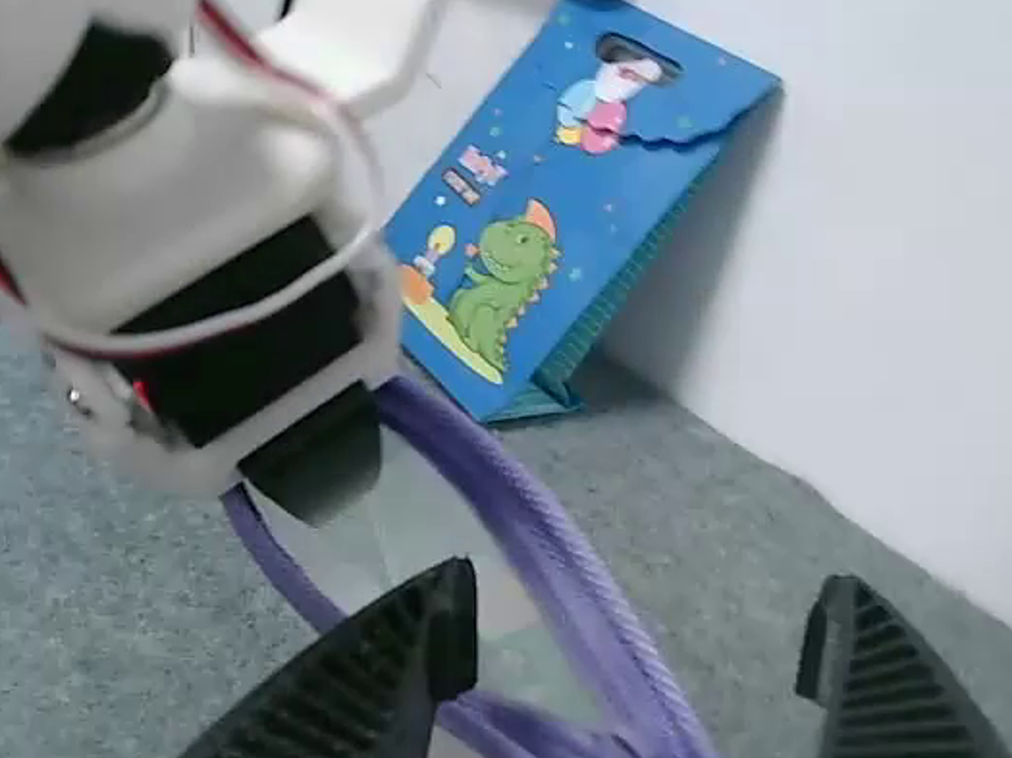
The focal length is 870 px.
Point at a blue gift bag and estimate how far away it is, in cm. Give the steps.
Location: (523, 240)
Endpoints: (440, 382), (664, 24)
Apparent span = √((664 - 440)² + (382 - 24)²) = 422 px
Real span ≈ 25.8 cm
Depth = focal length · real span / apparent span = 870 · 25.8 / 422 = 53.2 cm
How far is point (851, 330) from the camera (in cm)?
48.6
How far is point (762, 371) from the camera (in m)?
0.534
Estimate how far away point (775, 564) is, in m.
0.461
